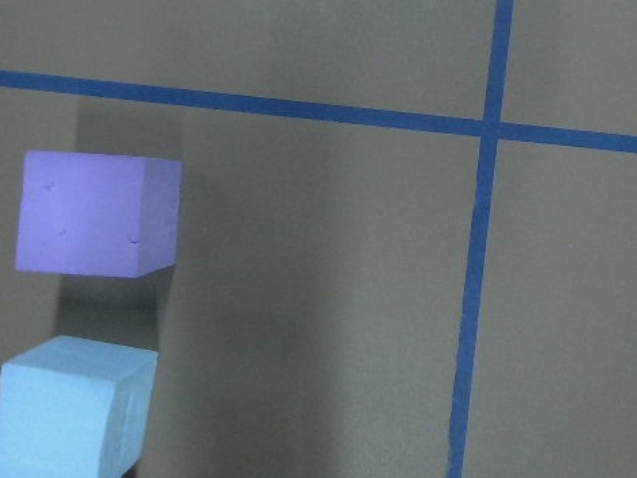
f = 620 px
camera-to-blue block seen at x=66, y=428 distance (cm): 28.4
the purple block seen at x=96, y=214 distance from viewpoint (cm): 30.2
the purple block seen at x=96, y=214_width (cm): 8.0
